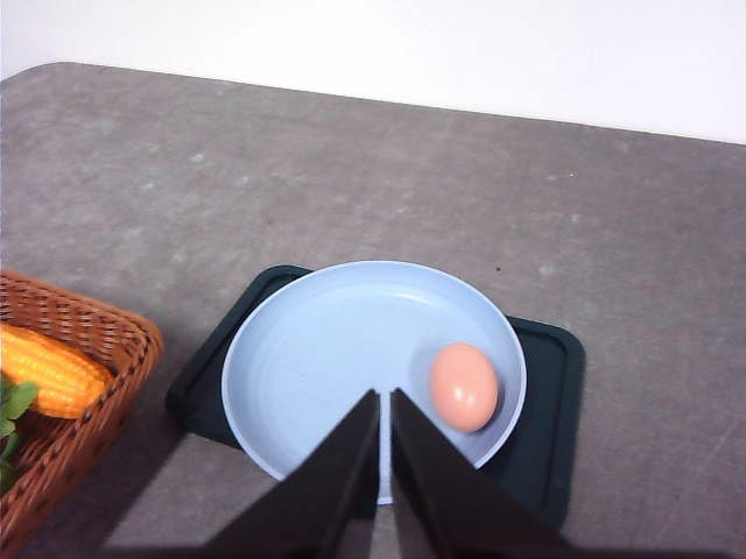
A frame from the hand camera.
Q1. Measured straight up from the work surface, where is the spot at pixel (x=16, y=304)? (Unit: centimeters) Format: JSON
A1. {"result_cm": 5.0}

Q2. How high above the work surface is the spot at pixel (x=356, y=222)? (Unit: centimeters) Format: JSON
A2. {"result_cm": 0.0}

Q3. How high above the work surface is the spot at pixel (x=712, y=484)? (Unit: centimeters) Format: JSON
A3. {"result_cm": 0.0}

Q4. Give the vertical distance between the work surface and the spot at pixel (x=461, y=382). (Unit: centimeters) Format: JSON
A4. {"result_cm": 4.5}

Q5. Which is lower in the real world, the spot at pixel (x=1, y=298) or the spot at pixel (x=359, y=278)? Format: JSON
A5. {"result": "spot at pixel (x=359, y=278)"}

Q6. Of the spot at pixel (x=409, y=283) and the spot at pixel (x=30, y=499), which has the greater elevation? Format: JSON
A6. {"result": "spot at pixel (x=30, y=499)"}

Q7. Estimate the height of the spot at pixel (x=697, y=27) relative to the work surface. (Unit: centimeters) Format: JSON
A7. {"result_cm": 12.2}

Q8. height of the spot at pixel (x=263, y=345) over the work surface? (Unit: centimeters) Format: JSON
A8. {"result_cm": 1.9}

